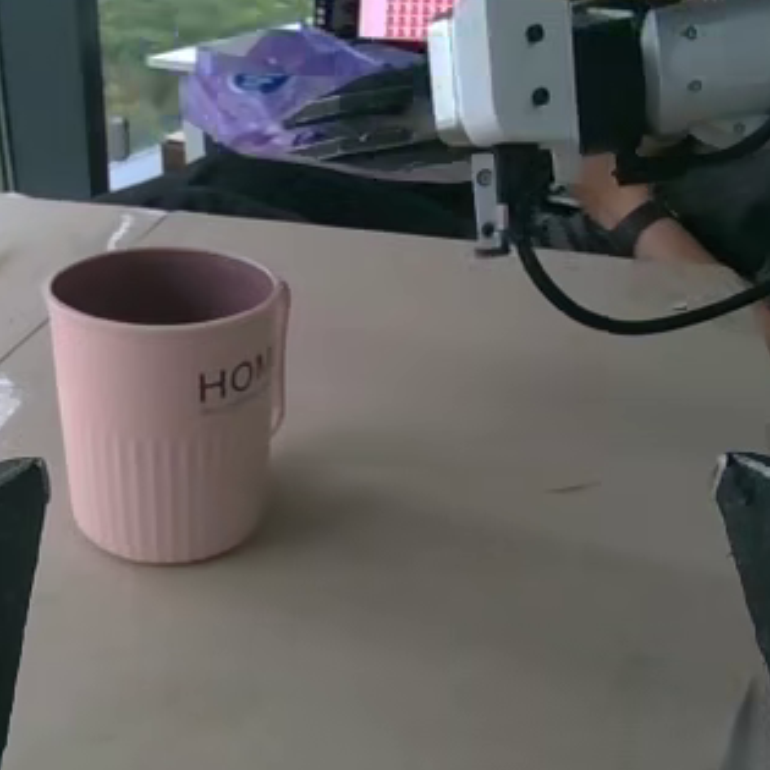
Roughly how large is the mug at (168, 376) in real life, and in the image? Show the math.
Actual size ~ 12.2 cm
Opposite edges: (168, 248), (168, 563)
Apparent size = 563 - 248 = 315 px
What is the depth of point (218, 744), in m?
0.288
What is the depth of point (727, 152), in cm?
33.6
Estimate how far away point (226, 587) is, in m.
0.348
